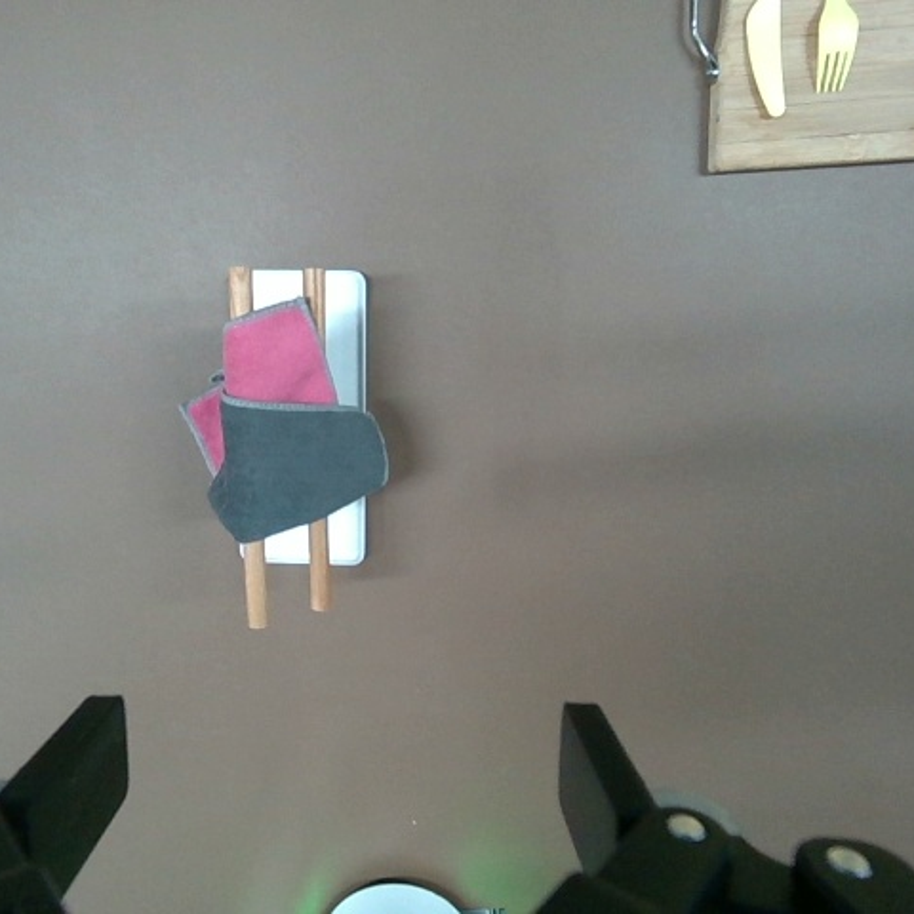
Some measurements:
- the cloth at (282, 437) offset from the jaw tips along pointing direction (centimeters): 32
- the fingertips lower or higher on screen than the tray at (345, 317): lower
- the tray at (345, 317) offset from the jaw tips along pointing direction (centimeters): 43
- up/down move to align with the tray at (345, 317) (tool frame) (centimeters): 14 up
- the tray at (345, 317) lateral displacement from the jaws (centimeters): 3 to the left
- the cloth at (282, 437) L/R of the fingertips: left
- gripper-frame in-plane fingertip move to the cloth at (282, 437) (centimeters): 6 to the left / 5 up
